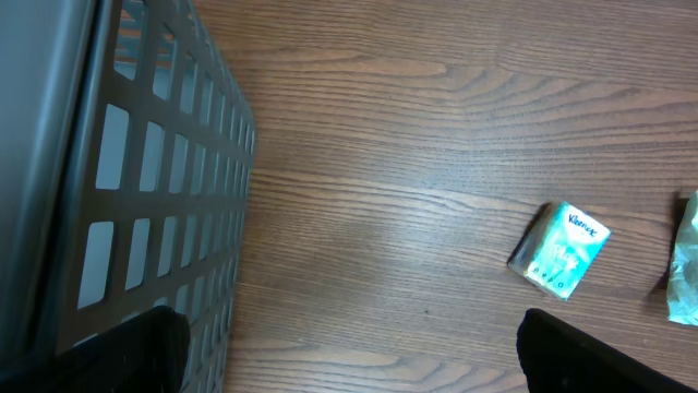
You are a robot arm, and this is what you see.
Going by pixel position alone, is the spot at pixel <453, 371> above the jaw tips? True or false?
False.
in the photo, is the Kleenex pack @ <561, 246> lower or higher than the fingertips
Higher.
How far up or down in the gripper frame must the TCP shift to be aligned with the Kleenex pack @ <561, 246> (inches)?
down by 4.0
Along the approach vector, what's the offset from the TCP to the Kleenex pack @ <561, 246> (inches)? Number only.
7.3
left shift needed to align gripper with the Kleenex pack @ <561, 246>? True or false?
False.
